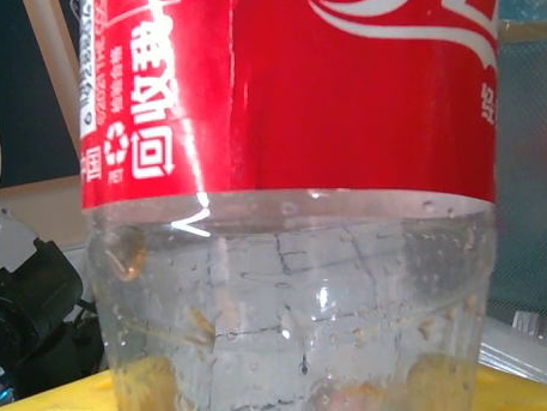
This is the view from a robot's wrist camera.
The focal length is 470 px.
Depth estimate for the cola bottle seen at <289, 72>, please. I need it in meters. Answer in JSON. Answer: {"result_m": 0.054}
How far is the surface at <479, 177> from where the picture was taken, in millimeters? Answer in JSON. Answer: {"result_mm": 64}
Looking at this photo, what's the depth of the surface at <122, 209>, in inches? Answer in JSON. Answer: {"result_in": 2.4}
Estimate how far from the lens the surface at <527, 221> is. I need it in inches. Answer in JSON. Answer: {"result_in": 14.6}
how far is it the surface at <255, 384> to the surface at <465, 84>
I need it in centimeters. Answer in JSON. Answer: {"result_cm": 4.6}
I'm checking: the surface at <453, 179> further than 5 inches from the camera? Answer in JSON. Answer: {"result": false}
